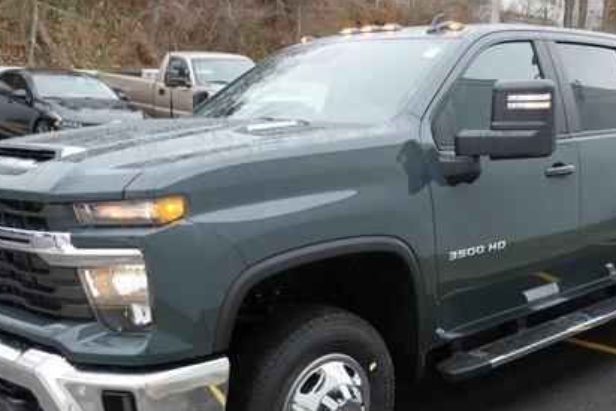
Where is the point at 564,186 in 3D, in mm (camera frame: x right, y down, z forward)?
(1324, -102, 4084)

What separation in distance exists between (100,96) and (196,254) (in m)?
11.6

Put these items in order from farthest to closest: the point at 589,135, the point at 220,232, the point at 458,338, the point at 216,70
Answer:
the point at 216,70 > the point at 589,135 > the point at 458,338 > the point at 220,232

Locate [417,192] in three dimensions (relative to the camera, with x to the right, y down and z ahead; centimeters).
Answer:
(46, -6, 335)

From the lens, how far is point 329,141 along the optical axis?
10.4ft

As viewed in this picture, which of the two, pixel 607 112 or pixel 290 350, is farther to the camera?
pixel 607 112

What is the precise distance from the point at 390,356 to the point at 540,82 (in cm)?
135

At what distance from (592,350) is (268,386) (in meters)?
3.11

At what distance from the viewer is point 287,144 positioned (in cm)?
308

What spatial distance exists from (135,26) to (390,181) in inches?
893

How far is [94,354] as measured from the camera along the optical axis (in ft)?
8.84

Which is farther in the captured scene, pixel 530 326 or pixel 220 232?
pixel 530 326

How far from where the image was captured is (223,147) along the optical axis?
304 cm

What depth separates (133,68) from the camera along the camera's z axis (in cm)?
2414

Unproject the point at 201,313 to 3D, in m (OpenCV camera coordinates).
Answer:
(-0.36, 0.36, 2.73)

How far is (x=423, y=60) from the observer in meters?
3.83

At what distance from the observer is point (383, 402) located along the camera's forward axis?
332 centimetres

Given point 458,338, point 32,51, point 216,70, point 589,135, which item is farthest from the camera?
point 32,51

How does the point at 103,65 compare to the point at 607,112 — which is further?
the point at 103,65

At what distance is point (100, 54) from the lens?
23903 mm

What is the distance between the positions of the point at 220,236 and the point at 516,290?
1782mm

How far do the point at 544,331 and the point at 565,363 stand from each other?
977 mm

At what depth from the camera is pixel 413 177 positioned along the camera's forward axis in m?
3.35
